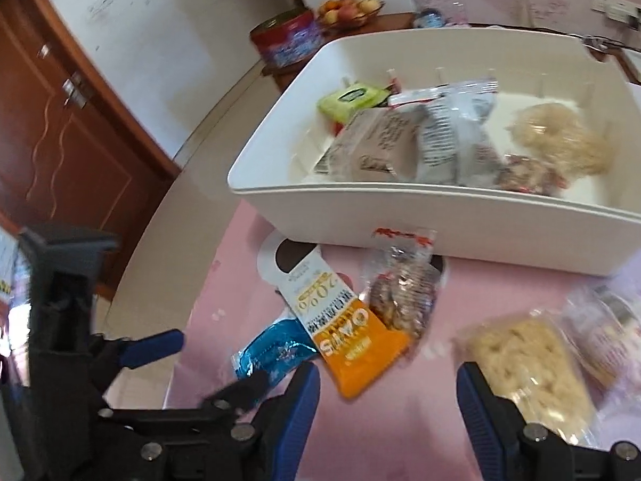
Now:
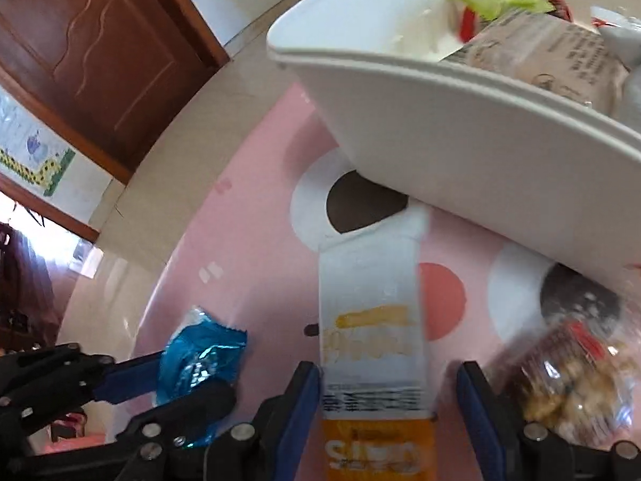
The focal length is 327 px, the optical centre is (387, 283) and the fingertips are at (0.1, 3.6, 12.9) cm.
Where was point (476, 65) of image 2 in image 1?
[330, 164]
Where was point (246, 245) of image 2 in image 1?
[237, 293]
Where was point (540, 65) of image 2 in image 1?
[363, 150]
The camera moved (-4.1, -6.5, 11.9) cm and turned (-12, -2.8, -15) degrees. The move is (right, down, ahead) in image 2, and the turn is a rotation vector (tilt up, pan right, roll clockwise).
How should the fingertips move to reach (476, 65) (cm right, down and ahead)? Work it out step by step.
Match in image 1: (330, 164)
Lens distortion: too large to triangulate
Depth by eye ~ 12.3 cm
Right of the camera ~ 4.1 cm
Down from the camera ~ -10.2 cm
From the fingertips = (right, down, depth) - fingertips = (4.1, -10.2, 12.3) - (0.1, 3.6, 12.9) = (4.0, -13.8, -0.6) cm
Between the fingers? no
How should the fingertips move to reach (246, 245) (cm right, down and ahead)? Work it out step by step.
Match in image 1: (237, 293)
Lens distortion: small
With the camera's turn undone = (237, 293) rotated by (12, 2.8, 15) degrees = (263, 187)
Disparity in y = 187 - 245 = -58 px
Pixels from centre = 187 - 283 = -96 px
Depth = (focal length * move down - pixels from centre * move ahead) / disparity = (327 * (-6.5) - (-96) * 11.9) / (-58) = (-2125.5 - (-1142.4)) / (-58) = -983.1 / (-58) = 16.9 cm
Right of the camera ~ -7.9 cm
Down from the camera ~ -2.2 cm
From the fingertips = (right, down, depth) - fingertips = (-7.9, -2.2, 16.9) - (0.1, 3.6, 12.9) = (-8.0, -5.8, 4.0) cm
Between the fingers? no
